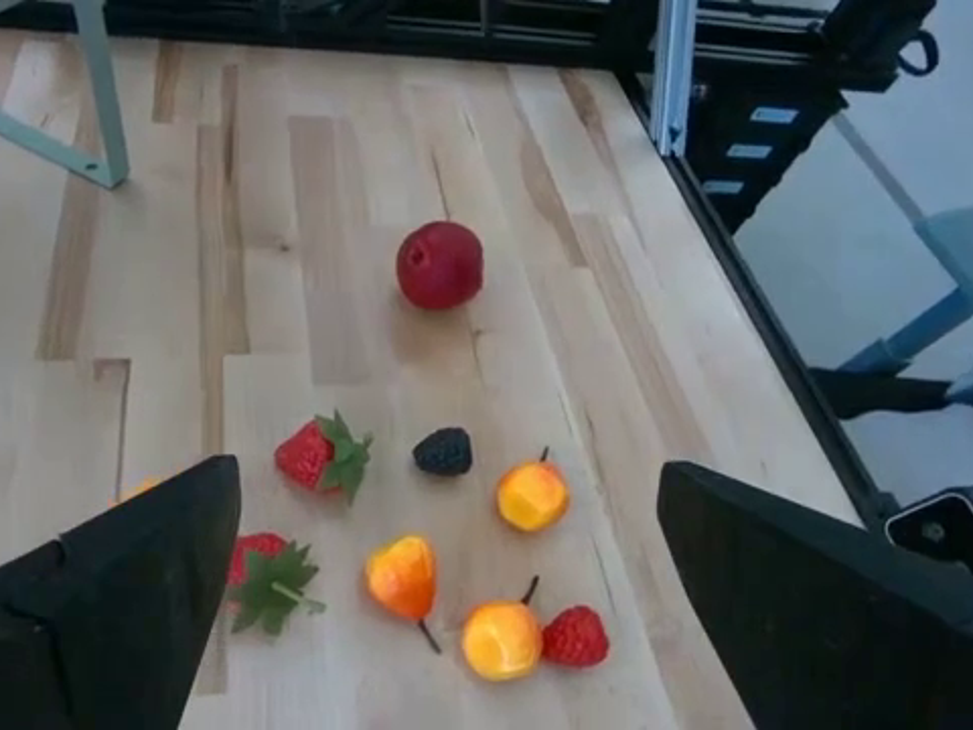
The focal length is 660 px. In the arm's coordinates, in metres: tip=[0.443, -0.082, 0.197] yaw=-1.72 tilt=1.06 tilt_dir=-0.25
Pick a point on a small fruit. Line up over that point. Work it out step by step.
Small fruit: pixel (321, 457)
Going straight down, the gripper lands at: (343, 725)
Gap right in the image ≈ -0.018 m
Gap up in the image ≈ 0.094 m
Image right, in the arm's axes = (cos(yaw), sin(yaw)) = (cos(-1.72), sin(-1.72)) = (-0.149, -0.989)
Image up, in the arm's axes = (-sin(yaw), cos(yaw)) = (0.989, -0.149)
Move = gap right × image right + gap up × image up = -0.018 × (-0.149, -0.989) + 0.094 × (0.989, -0.149) = (0.096, 0.004) m
Goal = tip + move = (0.443, -0.082) + (0.096, 0.004) = (0.539, -0.078) m
Distance to move = √(0.096² + 0.004²) = 0.096 m
Lined up before moving (within 0.02 m)? 0.096 ≥ 0.02, so no
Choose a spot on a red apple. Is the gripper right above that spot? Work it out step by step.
Red apple: pixel (438, 256)
Going straight down, the gripper lands at: (343, 725)
Gap right in the image ≈ 0.032 m
Gap up in the image ≈ 0.203 m
Image right, in the arm's axes = (cos(yaw), sin(yaw)) = (cos(-1.72), sin(-1.72)) = (-0.149, -0.989)
Image up, in the arm's axes = (-sin(yaw), cos(yaw)) = (0.989, -0.149)
Move = gap right × image right + gap up × image up = 0.032 × (-0.149, -0.989) + 0.203 × (0.989, -0.149) = (0.196, -0.062) m
Goal = tip + move = (0.443, -0.082) + (0.196, -0.062) = (0.639, -0.144) m
Distance to move = √(0.196² + (-0.062)²) = 0.206 m
Lined up (within 0.02 m)? 0.206 ≥ 0.02, so no
